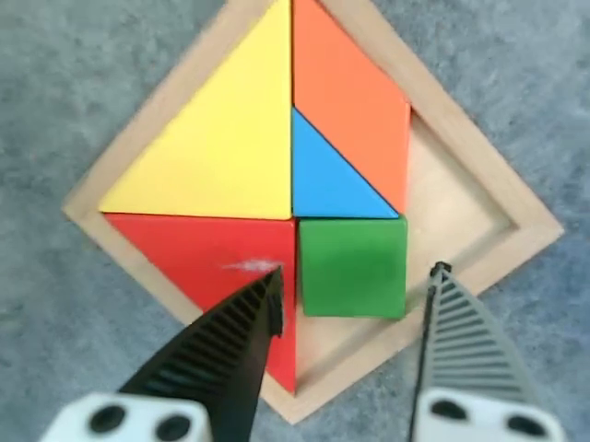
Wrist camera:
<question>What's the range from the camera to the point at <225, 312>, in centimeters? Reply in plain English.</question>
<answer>The camera's distance to the point at <225, 312> comes out to 10.8 centimetres.</answer>
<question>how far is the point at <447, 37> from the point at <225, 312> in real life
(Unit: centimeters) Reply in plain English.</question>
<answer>In the real scene, the point at <225, 312> and the point at <447, 37> are separated by 10.5 centimetres, point to point.</answer>
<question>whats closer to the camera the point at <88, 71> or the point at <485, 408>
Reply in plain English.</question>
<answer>Between the point at <88, 71> and the point at <485, 408>, the one that comes first in depth is the point at <485, 408>.</answer>
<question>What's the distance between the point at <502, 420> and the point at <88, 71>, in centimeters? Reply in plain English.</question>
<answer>The point at <502, 420> and the point at <88, 71> are 15.6 centimetres apart.</answer>
